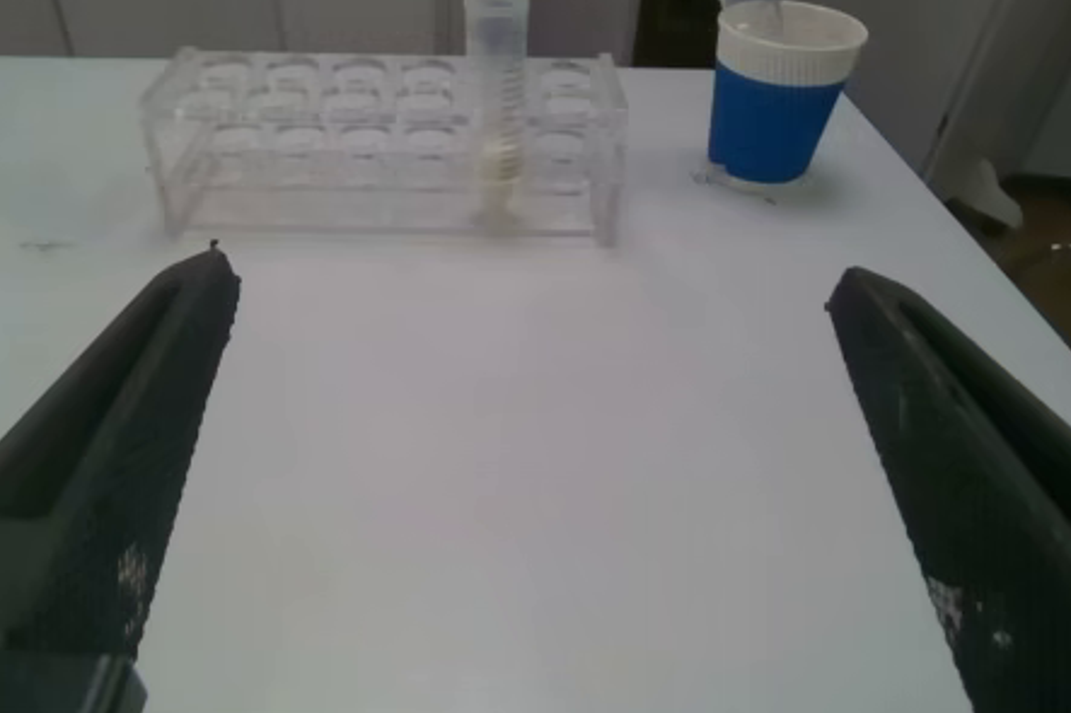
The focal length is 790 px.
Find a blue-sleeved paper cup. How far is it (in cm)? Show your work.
Position in the image: (789, 56)
Edges: (780, 182), (794, 4)
Apparent size = √((794 − 780)² + (182 − 4)²) = 179 px
Real size ≈ 9.9 cm
Depth = focal length × real size ÷ apparent size = 790 × 9.9 ÷ 179 = 43.7 cm
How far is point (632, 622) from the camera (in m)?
0.251
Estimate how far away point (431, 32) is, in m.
1.099
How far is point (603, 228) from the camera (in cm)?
41.5
